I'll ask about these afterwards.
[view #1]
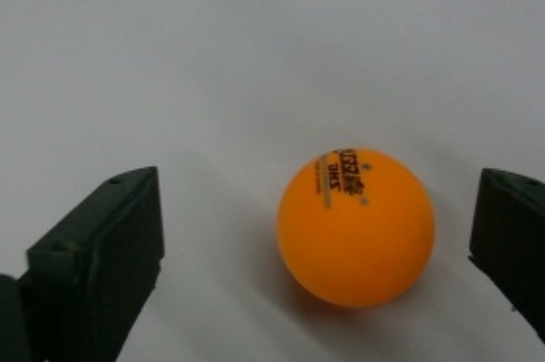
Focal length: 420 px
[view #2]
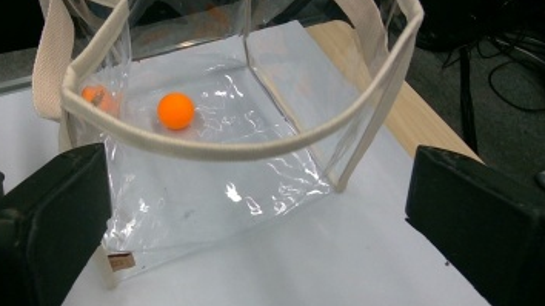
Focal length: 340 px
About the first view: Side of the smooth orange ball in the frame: right.
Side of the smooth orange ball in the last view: left.
